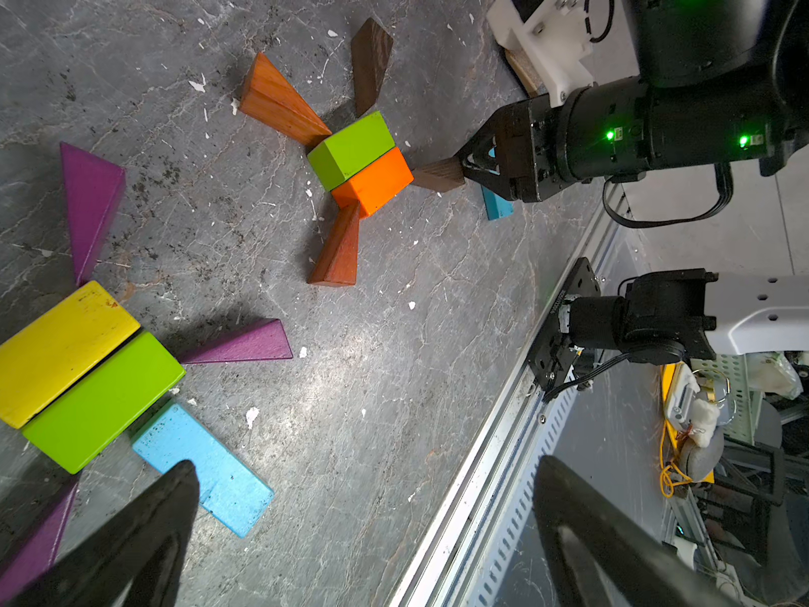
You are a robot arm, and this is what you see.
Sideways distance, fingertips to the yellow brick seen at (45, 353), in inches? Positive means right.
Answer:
-5.6
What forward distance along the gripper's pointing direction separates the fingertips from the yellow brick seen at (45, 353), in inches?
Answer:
2.3
